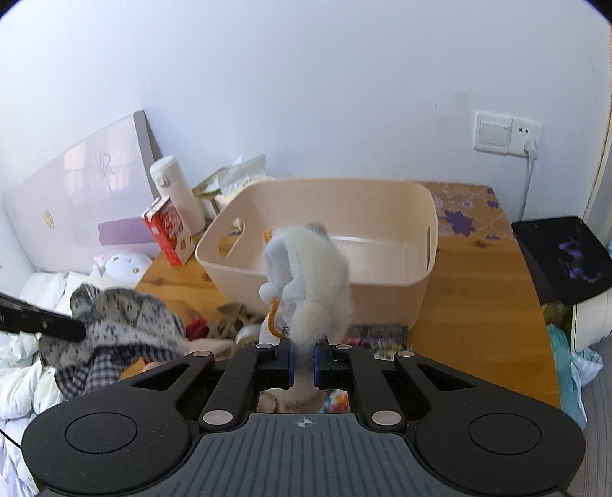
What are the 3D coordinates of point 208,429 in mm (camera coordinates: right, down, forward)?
(-20, 36, 52)

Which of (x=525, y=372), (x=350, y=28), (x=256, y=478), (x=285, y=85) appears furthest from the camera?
(x=285, y=85)

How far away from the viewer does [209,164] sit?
607 mm

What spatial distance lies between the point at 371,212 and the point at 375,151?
0.21 meters

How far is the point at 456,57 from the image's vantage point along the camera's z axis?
37.4cm

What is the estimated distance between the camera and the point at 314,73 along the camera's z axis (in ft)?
1.48

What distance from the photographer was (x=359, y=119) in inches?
19.83

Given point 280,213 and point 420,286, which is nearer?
point 420,286

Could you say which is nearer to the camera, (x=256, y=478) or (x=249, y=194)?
(x=256, y=478)

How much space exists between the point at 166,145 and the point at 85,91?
0.987ft

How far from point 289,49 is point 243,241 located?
36.8 cm

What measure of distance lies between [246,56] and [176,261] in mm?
416

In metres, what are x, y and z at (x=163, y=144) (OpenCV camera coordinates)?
(-0.322, -0.278, 0.580)

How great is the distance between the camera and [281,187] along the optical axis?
1.390 feet

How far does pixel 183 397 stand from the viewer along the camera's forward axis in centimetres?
6.3

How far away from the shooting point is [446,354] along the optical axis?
30.2cm

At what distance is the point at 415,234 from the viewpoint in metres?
0.39

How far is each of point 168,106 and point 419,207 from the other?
21.55 inches

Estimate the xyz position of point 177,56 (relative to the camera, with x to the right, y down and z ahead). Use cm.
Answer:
(-25.2, -42.4, 43.4)

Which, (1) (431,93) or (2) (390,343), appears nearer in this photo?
(2) (390,343)

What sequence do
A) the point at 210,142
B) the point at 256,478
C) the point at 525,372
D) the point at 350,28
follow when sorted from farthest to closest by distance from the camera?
the point at 210,142
the point at 350,28
the point at 525,372
the point at 256,478

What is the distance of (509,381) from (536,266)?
29.8 centimetres

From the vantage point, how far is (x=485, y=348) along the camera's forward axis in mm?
292
